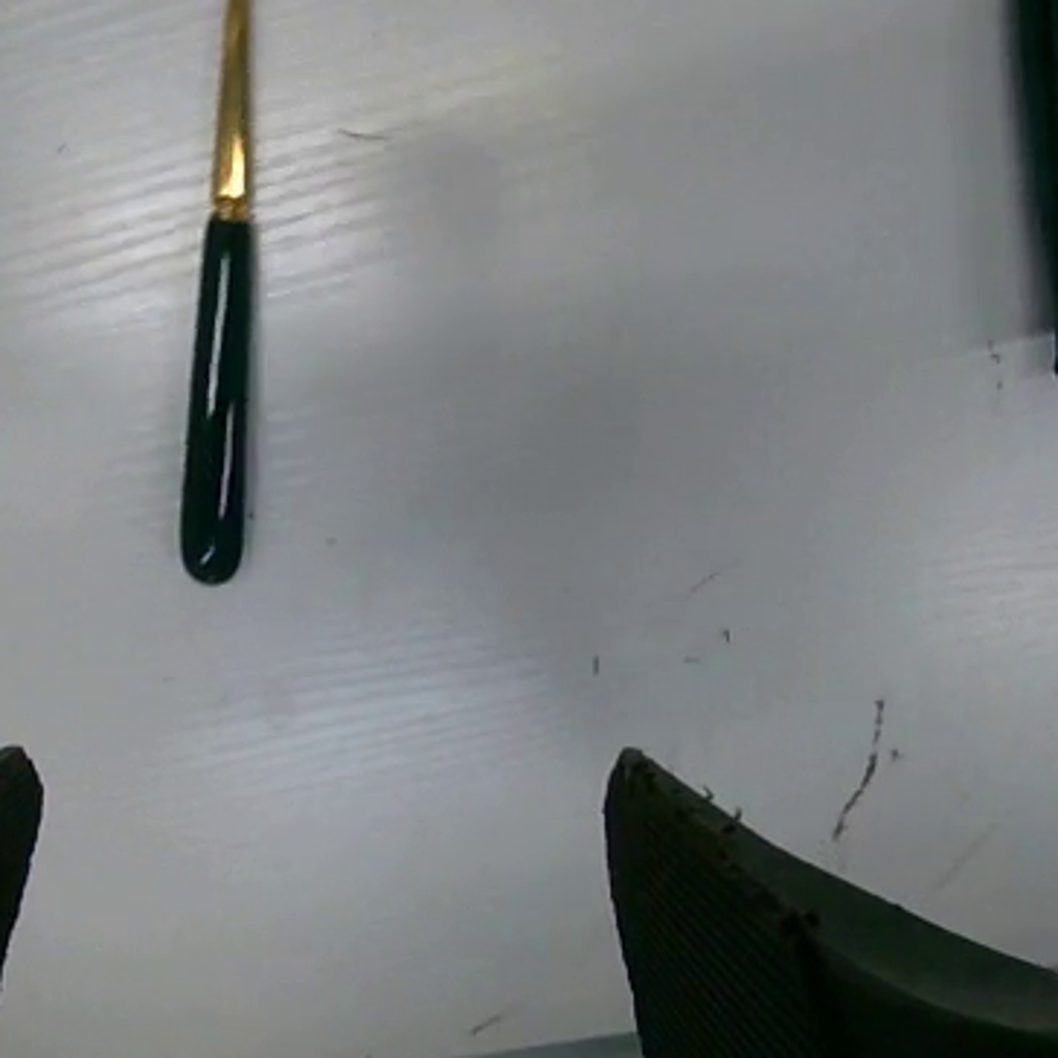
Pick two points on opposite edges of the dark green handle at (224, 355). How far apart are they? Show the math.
True size ~ 8.1 cm
Edges: (209, 583), (233, 223)
Size in pixels = sqrt((233 - 209)**2 + (583 - 223)**2) = 361 px
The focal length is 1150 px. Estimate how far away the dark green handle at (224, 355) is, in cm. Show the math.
Distance from the camera = focal length * true size / size in pixels = 1150 * 8.1 / 361 = 25.8 cm
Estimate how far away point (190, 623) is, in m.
0.286
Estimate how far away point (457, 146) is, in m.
0.244
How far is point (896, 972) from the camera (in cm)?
7.8
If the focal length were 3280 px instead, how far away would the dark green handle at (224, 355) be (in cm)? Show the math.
Distance from the camera = focal length * true size / size in pixels = 3280 * 8.1 / 361 = 73.6 cm
